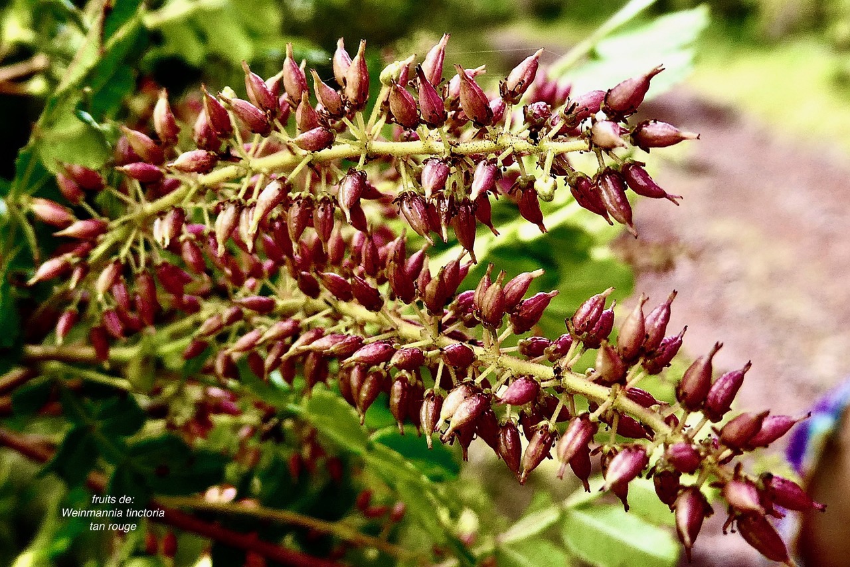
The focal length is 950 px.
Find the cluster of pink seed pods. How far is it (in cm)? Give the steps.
Position in the image: (375, 297)
Edge pixels: (66, 166), (791, 422)
Size in pixels = √((791 − 66)² + (422 − 166)²) = 769 px
True size ≈ 6.3 cm
Distance = focal length × true size / size in pixels = 950 × 6.3 / 769 = 7.8 cm
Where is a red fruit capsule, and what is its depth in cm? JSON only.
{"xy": [690, 516], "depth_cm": 6.6}
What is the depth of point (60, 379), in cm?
11.3
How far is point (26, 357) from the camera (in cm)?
11.2
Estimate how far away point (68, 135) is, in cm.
9.7
